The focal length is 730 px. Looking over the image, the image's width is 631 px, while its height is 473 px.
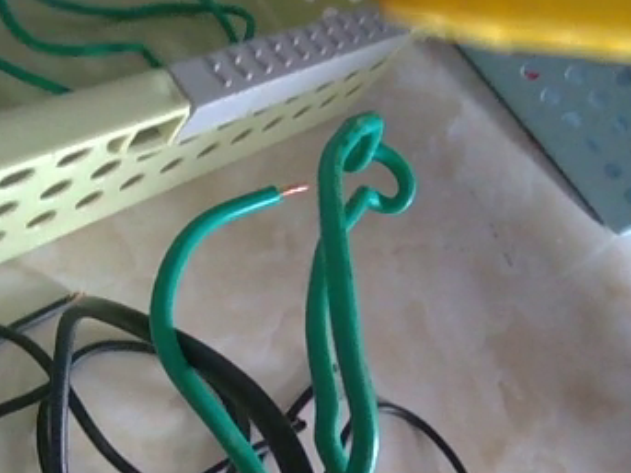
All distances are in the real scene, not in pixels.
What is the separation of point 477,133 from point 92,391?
22.0 cm

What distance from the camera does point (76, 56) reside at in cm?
24.2

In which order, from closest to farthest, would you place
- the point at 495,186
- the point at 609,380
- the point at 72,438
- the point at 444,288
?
the point at 72,438 → the point at 444,288 → the point at 609,380 → the point at 495,186

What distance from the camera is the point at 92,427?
18.0 centimetres

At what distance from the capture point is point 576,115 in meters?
0.341

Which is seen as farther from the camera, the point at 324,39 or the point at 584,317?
the point at 584,317

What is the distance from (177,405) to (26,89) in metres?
0.108

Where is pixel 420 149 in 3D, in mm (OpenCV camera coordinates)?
(44, -36, 314)

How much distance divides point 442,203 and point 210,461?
0.154 m

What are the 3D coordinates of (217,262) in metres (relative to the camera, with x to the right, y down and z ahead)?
(-0.031, 0.009, 0.234)

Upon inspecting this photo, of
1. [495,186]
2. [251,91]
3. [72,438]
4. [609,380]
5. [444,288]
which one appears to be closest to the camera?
[251,91]

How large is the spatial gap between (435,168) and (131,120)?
19.5 centimetres

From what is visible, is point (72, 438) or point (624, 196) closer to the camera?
point (72, 438)

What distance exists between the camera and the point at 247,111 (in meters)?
0.169

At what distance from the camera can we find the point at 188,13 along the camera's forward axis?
0.915 feet

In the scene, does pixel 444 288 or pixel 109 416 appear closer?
pixel 109 416

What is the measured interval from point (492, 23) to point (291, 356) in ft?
0.501

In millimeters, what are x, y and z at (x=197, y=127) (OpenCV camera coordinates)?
(-25, -23, 157)

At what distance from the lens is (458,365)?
26.4cm

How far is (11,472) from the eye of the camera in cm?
17.1

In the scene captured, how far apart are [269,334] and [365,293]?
0.147 ft

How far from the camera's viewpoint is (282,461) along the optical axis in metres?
0.081

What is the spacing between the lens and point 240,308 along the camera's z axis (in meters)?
0.229
